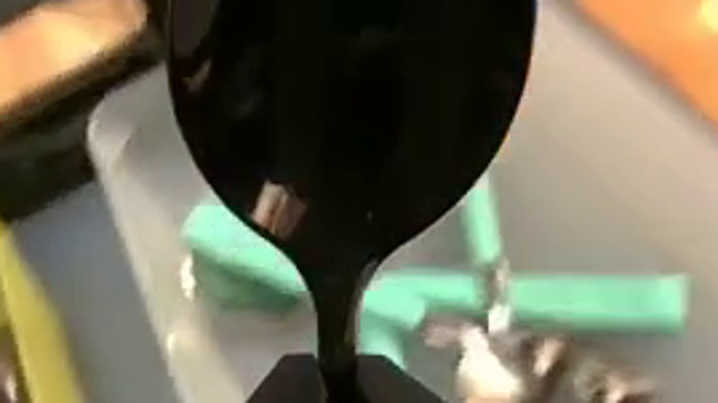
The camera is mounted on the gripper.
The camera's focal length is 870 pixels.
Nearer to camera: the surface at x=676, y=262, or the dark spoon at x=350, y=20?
dark spoon at x=350, y=20
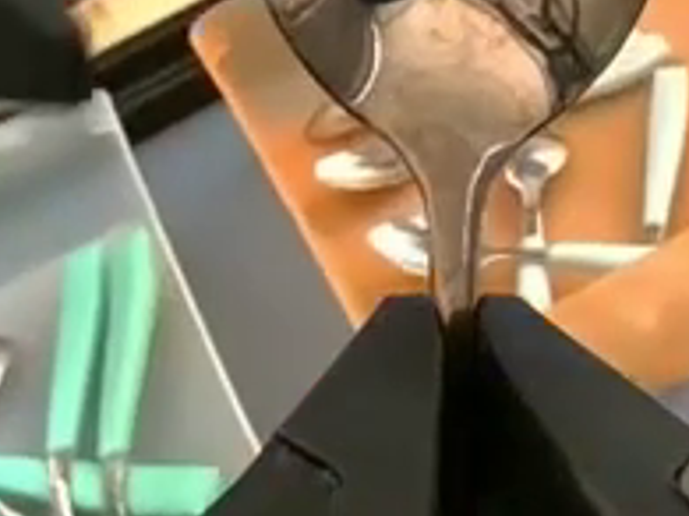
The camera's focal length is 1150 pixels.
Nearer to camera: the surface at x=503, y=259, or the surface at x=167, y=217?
surface at x=503, y=259
